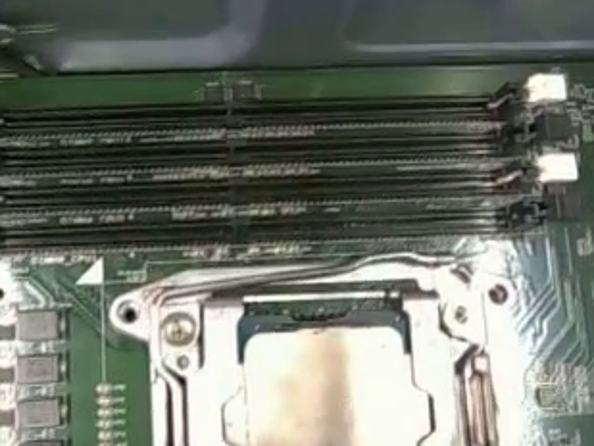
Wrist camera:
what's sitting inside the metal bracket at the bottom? a cpu is sitting in the metal bracket.
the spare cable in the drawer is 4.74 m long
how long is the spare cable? 4.74 m
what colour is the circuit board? the board is green.
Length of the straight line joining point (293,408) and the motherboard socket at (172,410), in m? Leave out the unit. 0.029
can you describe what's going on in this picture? it's a close-up of computer hardware, looking down at part of a circuit board. a row of long dark slots runs across the upper part, and there's a shiny metal assembly near the bottom. the image is a bit blurry.
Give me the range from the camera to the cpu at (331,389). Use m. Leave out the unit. 0.186
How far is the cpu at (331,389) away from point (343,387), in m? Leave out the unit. 0.003
